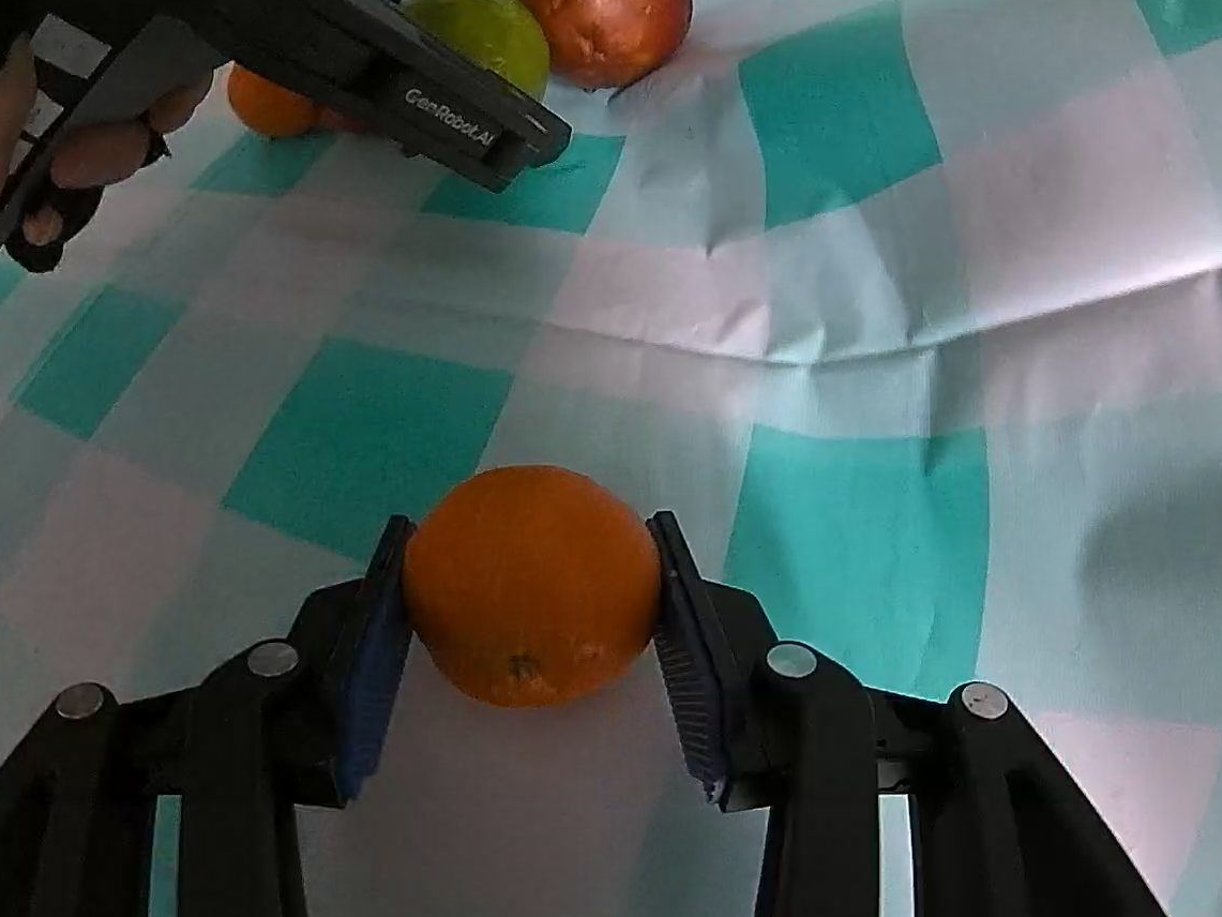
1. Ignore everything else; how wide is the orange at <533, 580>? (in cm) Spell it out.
Four centimetres
